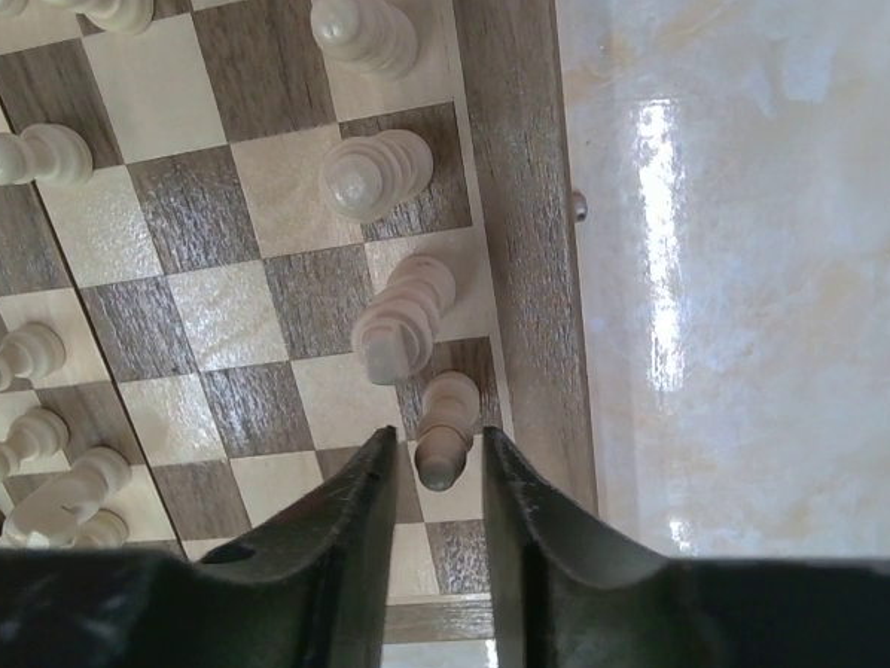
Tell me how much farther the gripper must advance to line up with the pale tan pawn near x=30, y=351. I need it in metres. 0.030 metres from the fingertips.
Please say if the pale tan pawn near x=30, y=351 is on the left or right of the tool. The answer is left.
